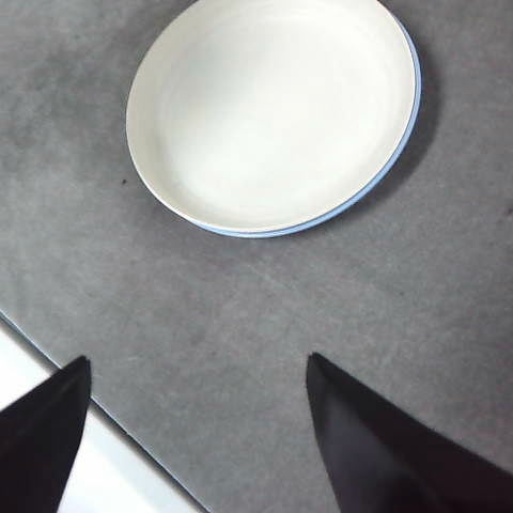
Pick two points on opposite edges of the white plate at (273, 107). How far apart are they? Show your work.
Actual size ~ 20.7 cm
Opposite edges: (126, 119), (416, 119)
Size in the image = 416 - 126 = 290 px
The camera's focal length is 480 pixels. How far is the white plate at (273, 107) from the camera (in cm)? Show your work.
Depth = focal length * actual size / size in the image = 480 * 20.7 / 290 = 34.3 cm
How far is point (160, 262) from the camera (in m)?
0.371
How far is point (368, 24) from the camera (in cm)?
33.4
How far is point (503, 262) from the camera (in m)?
0.279
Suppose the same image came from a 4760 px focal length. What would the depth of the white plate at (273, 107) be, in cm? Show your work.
Depth = focal length * actual size / size in the image = 4760 * 20.7 / 290 = 339.8 cm
